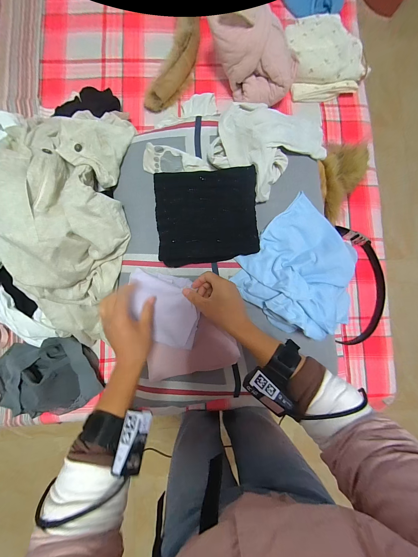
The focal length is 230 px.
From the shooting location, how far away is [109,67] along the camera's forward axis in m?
0.774

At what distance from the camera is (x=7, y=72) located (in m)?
0.756

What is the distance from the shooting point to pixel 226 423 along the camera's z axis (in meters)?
0.827

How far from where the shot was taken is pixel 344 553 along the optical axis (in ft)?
0.528

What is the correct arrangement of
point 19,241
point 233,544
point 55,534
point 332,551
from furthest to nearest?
point 19,241, point 55,534, point 233,544, point 332,551

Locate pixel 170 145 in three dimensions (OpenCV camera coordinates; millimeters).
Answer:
(-78, -267, 461)

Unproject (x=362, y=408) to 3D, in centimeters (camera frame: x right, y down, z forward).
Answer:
(20.3, 17.2, 30.4)

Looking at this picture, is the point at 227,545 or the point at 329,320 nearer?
the point at 227,545

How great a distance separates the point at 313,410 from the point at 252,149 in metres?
0.442

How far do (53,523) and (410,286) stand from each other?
1.624 metres

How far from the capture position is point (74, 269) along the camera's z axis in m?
0.470

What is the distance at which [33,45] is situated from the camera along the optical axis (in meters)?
0.772

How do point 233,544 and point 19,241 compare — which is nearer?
point 233,544

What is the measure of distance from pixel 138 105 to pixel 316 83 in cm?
59.8

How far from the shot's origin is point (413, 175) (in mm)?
1258

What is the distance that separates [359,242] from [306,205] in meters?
0.415

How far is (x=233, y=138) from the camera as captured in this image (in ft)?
1.386

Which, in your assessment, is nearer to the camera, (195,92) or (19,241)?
(19,241)

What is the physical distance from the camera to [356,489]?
0.242 meters

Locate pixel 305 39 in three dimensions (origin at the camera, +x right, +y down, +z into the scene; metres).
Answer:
(0.315, -0.781, 0.749)

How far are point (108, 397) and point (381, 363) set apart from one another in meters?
0.819

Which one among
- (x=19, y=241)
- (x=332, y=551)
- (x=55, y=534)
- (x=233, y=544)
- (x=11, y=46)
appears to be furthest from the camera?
(x=11, y=46)

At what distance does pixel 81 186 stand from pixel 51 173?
95mm
